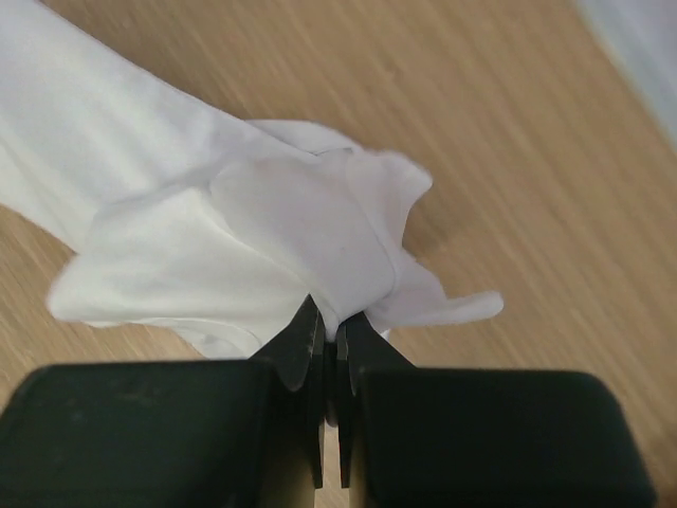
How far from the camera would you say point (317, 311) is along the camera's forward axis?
12.0 centimetres

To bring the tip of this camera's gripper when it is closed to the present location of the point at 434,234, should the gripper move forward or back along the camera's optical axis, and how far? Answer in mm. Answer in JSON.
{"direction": "forward", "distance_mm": 189}

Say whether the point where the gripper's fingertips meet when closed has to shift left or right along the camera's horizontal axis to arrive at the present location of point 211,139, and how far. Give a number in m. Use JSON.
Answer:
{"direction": "left", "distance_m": 0.084}

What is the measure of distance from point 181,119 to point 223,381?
0.273 meters

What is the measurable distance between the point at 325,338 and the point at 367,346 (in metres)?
0.013

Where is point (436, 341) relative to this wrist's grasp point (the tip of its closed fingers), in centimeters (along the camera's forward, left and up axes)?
(18.6, -8.1, -5.3)

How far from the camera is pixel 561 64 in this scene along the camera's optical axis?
348 millimetres

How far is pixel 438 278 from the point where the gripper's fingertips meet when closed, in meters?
0.205

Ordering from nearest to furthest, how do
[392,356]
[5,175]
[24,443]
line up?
1. [24,443]
2. [392,356]
3. [5,175]

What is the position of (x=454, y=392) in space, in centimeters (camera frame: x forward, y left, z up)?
(3.3, -0.9, -1.1)

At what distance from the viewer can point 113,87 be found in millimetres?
252

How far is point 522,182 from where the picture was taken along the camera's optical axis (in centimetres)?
34.3

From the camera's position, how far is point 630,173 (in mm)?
349

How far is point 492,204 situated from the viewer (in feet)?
1.120

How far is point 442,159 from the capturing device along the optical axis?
340 mm

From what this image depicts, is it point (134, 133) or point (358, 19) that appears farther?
point (358, 19)

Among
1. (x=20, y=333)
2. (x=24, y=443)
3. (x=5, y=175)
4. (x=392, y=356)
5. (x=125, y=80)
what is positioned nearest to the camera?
(x=24, y=443)

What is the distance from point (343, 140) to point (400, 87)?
68mm

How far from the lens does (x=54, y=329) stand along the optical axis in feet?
1.047

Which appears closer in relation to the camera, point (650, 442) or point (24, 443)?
point (24, 443)

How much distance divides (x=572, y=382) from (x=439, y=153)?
12.84 inches

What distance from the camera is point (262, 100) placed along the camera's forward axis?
1.095 feet

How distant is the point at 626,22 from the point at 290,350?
1.399 feet

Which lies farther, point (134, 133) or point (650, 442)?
point (650, 442)

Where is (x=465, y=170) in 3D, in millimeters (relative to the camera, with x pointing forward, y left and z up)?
(341, -104, 68)

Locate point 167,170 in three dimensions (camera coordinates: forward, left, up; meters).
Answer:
(0.271, 0.113, 0.054)

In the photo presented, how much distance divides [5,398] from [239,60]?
0.320m
